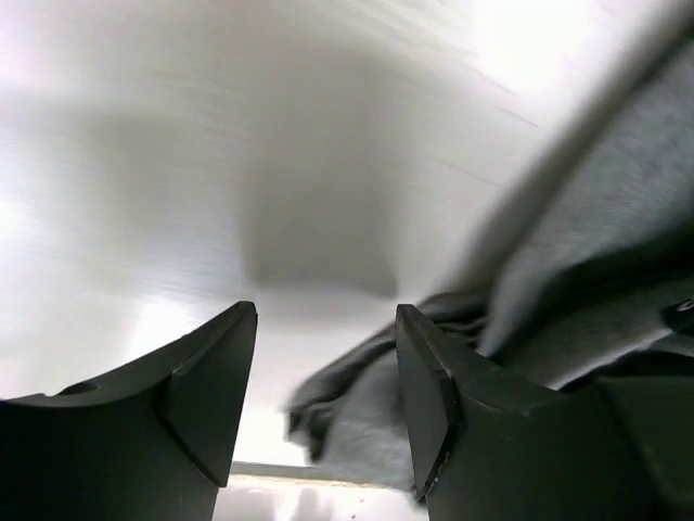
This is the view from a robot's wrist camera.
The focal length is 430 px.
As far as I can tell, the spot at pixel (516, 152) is 0.105m from the camera.
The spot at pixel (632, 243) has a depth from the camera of 0.115m.
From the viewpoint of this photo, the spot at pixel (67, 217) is 0.116m away.
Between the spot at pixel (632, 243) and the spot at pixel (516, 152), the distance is 0.043m.
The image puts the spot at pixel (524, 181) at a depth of 0.112m.
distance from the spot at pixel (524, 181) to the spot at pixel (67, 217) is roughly 0.124m
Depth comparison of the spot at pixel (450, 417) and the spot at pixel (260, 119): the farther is the spot at pixel (260, 119).
